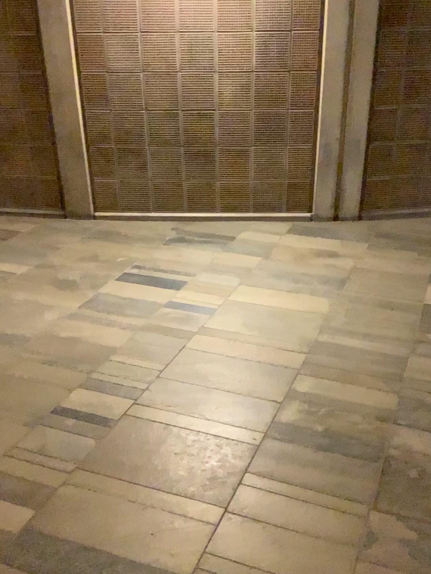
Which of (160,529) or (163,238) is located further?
(163,238)

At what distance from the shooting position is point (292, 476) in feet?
7.35

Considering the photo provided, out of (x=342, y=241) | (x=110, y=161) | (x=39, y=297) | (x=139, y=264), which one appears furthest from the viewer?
(x=110, y=161)

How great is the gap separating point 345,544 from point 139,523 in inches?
26.4

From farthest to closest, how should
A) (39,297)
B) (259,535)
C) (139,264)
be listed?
(139,264) > (39,297) > (259,535)

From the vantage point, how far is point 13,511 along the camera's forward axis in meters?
2.11

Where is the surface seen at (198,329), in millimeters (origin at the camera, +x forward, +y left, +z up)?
(3269, 89, -223)

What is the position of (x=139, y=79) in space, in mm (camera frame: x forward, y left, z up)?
(4457, 532, 1455)

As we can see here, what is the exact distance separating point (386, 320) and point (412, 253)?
105 cm

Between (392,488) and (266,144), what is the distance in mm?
3017

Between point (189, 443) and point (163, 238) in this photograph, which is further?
point (163, 238)

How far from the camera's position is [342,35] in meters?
4.24

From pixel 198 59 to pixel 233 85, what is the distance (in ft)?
0.98

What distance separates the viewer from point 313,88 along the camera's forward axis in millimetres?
4405

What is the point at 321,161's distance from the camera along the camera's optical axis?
181 inches

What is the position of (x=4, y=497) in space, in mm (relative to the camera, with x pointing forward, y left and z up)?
(2174, 738, -735)

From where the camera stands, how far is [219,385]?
110 inches

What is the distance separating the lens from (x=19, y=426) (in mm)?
2547

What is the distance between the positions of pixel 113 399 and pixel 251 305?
3.60ft

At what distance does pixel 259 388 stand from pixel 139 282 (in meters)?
1.34

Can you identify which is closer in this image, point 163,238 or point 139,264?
point 139,264

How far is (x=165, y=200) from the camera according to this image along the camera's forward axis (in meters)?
4.85

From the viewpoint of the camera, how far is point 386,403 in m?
2.65
